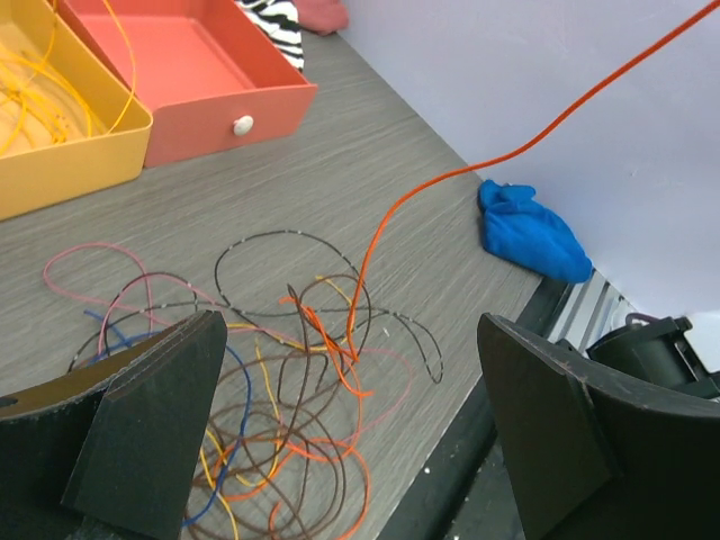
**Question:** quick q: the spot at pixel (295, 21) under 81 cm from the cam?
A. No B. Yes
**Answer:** B.

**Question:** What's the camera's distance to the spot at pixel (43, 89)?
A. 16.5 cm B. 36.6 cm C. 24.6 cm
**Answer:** B.

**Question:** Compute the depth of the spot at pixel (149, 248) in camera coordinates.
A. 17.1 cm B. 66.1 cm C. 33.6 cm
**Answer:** C.

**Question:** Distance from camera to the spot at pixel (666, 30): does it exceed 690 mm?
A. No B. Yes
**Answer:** A.

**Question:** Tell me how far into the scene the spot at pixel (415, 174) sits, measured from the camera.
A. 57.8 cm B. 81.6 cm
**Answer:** A.

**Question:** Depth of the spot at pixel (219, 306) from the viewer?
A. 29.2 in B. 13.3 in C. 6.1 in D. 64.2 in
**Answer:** B.

